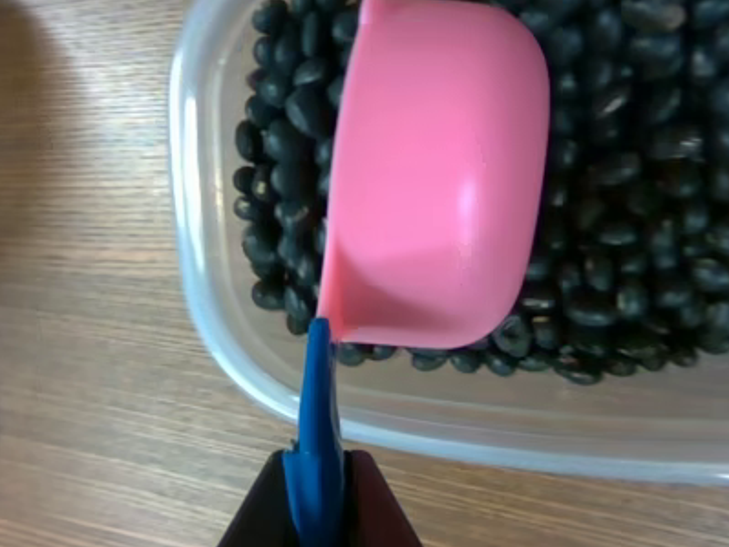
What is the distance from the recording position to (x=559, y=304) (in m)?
0.139

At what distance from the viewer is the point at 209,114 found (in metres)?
0.138

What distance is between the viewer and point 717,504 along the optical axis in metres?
0.191

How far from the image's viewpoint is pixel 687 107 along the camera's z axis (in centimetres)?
12.8

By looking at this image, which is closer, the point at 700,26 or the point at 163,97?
the point at 700,26

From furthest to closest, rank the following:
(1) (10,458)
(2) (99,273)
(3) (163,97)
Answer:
(1) (10,458) > (2) (99,273) > (3) (163,97)

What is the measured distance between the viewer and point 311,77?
0.427 feet

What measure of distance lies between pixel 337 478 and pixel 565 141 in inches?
3.54

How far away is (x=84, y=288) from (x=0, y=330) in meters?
0.055

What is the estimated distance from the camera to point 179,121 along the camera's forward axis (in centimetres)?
13.6

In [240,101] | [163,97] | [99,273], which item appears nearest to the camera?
[240,101]

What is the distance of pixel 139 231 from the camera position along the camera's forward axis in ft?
0.753

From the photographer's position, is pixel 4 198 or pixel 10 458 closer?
pixel 4 198

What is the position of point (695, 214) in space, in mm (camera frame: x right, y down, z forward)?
(70, -13, 130)

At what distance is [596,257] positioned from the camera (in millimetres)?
135

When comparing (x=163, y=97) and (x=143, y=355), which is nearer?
(x=163, y=97)

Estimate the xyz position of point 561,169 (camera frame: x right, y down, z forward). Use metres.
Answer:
(0.043, -0.023, 0.131)

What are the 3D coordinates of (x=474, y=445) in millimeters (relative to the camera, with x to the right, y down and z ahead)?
(24, 37, 132)

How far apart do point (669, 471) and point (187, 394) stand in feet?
0.579

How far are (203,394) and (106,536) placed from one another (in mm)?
95

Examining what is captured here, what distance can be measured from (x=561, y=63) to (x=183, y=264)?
9.7 centimetres

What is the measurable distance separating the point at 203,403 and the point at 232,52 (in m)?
0.149

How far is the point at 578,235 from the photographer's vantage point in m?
0.136
